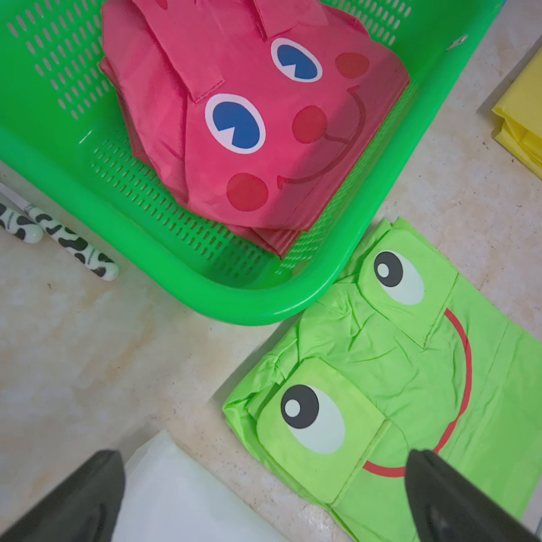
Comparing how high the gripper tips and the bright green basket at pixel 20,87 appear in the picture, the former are lower.
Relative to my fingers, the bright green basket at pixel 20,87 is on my left.
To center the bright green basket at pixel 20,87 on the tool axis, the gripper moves 15.2 centimeters to the left and 10.8 centimeters up.
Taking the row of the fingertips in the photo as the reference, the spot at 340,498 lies below it.
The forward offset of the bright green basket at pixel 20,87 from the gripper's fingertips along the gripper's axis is 16.8 centimeters.
